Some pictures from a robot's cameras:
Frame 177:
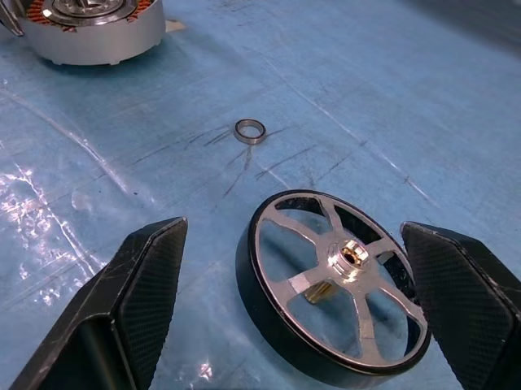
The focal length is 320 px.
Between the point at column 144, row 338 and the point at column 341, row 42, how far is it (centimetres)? 29.6 centimeters
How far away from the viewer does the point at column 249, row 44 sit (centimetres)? 26.3 centimeters
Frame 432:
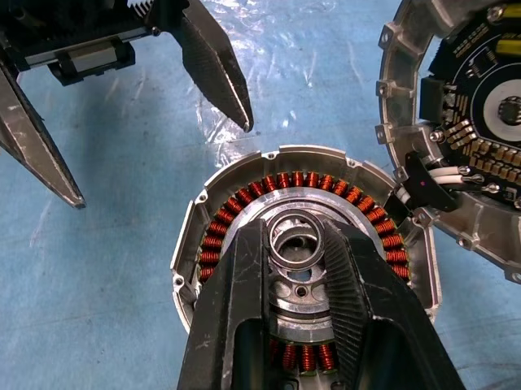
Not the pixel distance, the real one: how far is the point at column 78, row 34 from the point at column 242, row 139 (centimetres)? 9.4 centimeters
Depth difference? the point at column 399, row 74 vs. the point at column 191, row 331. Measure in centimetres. 4.5 centimeters
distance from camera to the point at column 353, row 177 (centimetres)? 12.6 centimeters
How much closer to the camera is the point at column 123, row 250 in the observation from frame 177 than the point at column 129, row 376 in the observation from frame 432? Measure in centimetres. 5.0 centimeters
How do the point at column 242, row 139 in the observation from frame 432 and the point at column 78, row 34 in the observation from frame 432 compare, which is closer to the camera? the point at column 78, row 34 in the observation from frame 432
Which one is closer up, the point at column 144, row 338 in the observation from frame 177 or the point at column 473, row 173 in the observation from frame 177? the point at column 144, row 338 in the observation from frame 177
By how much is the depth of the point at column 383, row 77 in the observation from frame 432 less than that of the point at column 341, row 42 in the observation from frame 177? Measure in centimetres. 18.0 centimeters
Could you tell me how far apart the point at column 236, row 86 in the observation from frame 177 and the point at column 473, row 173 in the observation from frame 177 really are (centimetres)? 17.3 centimeters
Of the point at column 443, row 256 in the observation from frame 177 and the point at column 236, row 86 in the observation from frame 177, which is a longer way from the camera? the point at column 236, row 86 in the observation from frame 177
